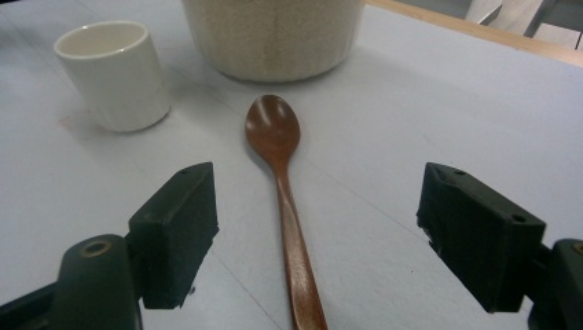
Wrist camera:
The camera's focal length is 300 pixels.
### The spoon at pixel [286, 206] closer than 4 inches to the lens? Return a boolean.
False

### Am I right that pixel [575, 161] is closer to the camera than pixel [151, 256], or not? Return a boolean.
False

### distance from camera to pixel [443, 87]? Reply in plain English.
Somewhere near 11.3 inches.

